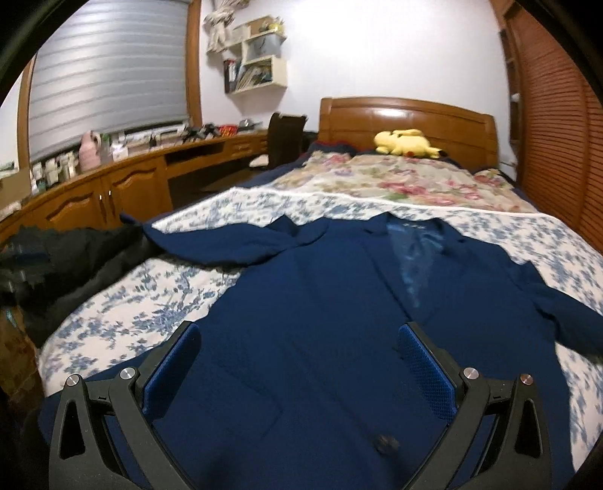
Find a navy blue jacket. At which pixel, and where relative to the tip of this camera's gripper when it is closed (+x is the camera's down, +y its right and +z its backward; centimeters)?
(339, 302), offset (1.6, 4.4, -12.7)

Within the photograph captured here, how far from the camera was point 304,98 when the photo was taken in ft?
5.467

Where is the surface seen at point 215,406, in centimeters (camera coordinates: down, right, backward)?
(11.4, -6.4, -14.1)

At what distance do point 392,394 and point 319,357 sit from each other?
0.238ft

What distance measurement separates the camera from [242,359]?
189mm

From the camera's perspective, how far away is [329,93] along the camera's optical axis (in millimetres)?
1571

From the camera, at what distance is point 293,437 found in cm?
12.0

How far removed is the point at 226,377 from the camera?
169mm

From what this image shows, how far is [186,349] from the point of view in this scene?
0.283 feet

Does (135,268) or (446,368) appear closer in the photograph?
(446,368)

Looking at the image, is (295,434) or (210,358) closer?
(295,434)

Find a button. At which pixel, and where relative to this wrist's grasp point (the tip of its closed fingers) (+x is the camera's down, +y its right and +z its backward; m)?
(384, 443), offset (0.087, 0.055, 0.021)

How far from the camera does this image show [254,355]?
0.193 metres

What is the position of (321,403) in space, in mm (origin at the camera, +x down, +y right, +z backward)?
(109, 16, -147)

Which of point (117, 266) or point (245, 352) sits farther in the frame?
point (117, 266)

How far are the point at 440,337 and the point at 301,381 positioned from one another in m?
0.139

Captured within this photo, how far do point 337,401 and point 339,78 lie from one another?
2062mm

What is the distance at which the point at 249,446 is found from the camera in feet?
0.368

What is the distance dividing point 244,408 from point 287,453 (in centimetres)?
4.9
